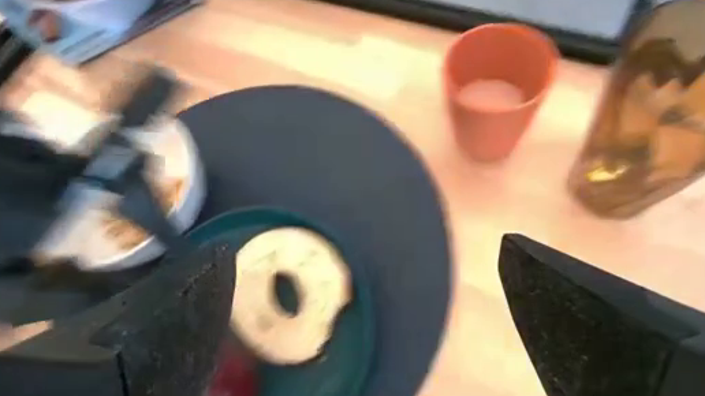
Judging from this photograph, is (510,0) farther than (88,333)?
Yes

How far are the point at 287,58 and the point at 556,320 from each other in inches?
18.43

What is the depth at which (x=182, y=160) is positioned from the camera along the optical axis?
17.15 inches

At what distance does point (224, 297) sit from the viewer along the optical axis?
9.1 cm

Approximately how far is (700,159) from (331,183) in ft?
0.89

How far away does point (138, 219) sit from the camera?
22.3 cm

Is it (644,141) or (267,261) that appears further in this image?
(267,261)

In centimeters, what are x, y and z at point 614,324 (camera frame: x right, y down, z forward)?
(4.1, 2.0, 7.3)

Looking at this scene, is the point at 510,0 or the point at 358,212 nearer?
the point at 358,212

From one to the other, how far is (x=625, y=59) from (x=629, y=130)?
43 millimetres

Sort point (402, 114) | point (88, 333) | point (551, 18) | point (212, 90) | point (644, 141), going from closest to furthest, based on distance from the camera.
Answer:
point (88, 333) → point (644, 141) → point (402, 114) → point (212, 90) → point (551, 18)

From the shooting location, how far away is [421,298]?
36.9 cm

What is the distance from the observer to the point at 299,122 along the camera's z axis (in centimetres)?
45.9

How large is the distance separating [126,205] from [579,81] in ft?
1.33

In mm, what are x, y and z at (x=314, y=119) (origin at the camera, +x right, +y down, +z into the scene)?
(-39, -82, 458)

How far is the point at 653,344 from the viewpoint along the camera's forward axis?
2.59 inches

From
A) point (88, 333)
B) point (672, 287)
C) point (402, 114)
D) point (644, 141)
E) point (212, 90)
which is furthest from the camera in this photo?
point (212, 90)

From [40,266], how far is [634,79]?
34.1 cm

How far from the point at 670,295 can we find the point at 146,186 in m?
0.37

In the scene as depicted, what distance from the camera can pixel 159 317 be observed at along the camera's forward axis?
0.07m

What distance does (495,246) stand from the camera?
0.38 meters

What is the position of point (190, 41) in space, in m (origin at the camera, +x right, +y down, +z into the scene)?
(-0.206, -0.199, 0.545)

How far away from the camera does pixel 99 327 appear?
0.203 feet
